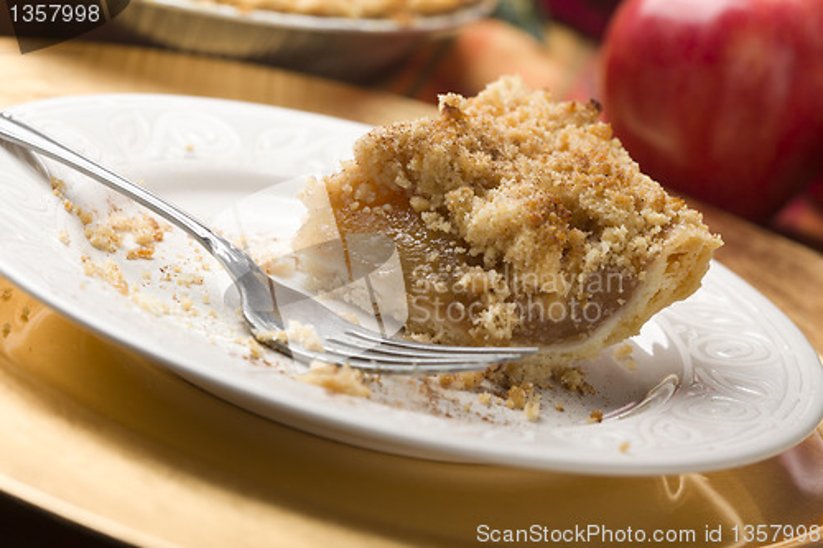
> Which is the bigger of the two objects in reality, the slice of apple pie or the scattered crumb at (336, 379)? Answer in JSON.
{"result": "slice of apple pie"}
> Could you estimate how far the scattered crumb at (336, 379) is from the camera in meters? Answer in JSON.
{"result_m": 0.316}
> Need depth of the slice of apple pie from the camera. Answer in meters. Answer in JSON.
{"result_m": 0.358}
